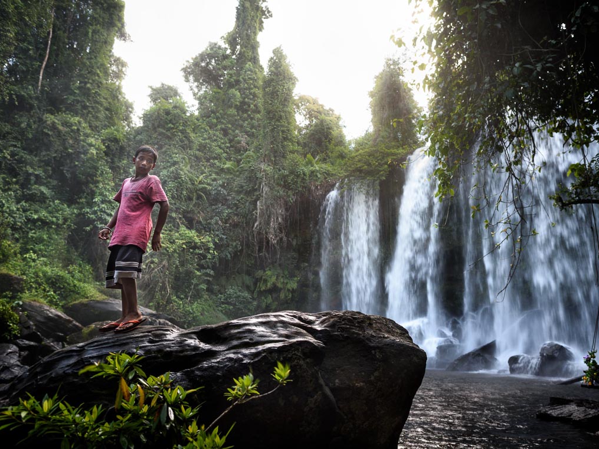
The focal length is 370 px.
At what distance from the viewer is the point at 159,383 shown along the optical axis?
178 cm

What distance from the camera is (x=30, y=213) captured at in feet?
49.4

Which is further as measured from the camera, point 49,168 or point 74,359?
point 49,168

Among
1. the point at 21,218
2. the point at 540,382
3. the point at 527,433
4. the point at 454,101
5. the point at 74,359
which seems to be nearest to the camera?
the point at 74,359

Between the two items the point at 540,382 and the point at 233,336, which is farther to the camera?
the point at 540,382

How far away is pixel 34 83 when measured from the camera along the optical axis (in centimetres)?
1771

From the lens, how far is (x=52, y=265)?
45.7 ft

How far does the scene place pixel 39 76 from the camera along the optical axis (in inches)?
709

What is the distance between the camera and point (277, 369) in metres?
1.91

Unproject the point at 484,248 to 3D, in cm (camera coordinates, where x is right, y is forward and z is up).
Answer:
(719, 1431, -94)

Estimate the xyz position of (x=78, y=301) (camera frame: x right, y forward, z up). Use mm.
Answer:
(-7535, 12532, -2619)

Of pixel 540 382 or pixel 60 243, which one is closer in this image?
pixel 540 382

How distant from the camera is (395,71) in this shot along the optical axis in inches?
793

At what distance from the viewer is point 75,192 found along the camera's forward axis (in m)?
17.2

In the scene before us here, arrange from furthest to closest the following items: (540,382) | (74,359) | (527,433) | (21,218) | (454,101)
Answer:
(21,218) → (540,382) → (454,101) → (527,433) → (74,359)

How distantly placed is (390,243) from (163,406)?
15806 mm

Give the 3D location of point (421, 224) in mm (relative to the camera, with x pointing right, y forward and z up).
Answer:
(5114, 15427, 0)

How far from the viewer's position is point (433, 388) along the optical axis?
677cm

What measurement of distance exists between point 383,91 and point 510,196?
10.4m

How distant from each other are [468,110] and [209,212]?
1520 cm

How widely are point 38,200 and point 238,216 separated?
8686 millimetres

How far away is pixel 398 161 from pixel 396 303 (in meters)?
6.56

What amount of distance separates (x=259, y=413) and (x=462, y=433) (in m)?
2.30
